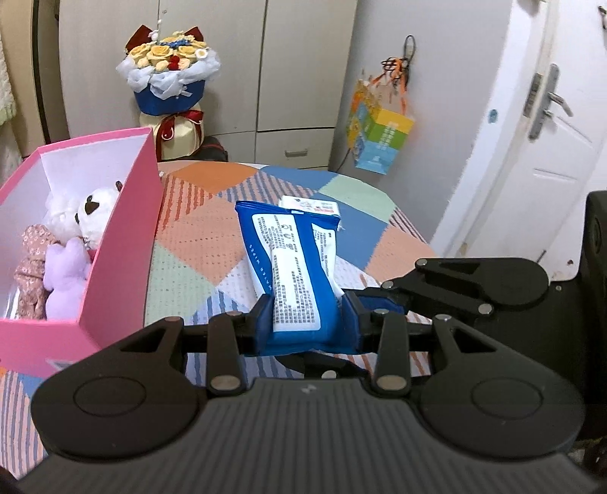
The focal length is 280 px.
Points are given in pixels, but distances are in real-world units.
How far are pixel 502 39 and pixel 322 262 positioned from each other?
25.09 inches

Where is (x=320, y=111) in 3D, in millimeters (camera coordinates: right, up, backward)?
(56, 496, -1067)

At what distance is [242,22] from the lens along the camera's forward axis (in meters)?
0.717

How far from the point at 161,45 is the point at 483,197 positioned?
0.941 m

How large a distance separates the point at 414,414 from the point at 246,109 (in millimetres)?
1047

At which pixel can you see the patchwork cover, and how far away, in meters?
(197, 228), 0.349 meters

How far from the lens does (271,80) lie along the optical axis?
0.905 metres

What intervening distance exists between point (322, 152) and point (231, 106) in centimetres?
46.1

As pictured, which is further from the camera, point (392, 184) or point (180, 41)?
point (392, 184)

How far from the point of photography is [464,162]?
0.590 m

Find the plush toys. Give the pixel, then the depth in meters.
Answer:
[95, 217], 0.239 meters

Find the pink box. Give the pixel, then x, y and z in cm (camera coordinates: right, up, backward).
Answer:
[125, 236], at (-15.9, -0.2, -21.3)

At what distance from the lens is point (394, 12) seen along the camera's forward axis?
686 mm

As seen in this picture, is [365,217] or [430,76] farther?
[430,76]

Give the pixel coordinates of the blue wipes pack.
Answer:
[292, 258]

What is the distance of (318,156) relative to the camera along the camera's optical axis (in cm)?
121.6

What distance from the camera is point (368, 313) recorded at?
113 mm

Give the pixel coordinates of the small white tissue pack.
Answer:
[309,205]

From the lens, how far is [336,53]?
0.918 m

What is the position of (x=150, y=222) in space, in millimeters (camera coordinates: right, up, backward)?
(-189, 15, -307)

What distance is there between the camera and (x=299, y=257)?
172 millimetres
